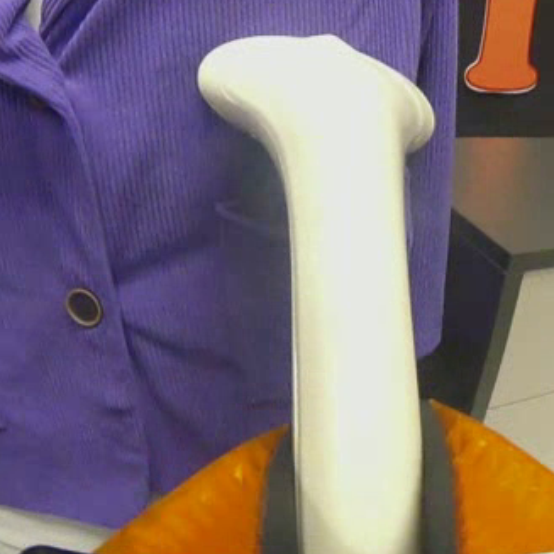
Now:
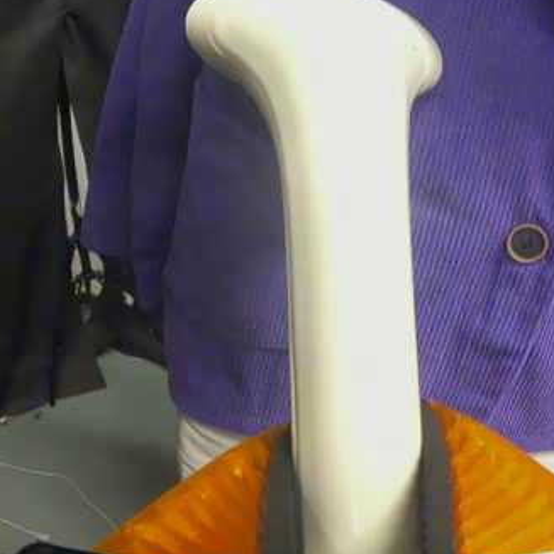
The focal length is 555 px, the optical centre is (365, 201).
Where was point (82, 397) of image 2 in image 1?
hidden
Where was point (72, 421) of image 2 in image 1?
hidden
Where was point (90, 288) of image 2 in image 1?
out of view
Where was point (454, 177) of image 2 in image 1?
out of view
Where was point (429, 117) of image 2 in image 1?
out of view
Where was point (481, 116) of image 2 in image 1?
out of view
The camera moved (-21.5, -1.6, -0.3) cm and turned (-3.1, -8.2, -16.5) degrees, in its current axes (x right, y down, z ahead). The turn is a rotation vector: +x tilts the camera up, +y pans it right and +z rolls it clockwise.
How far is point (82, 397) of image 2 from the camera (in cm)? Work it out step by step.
Same point in image 1: hidden, so can't triangulate
Depth ≈ 122.4 cm
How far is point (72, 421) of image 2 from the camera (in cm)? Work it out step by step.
Same point in image 1: hidden, so can't triangulate
Depth ≈ 114.8 cm
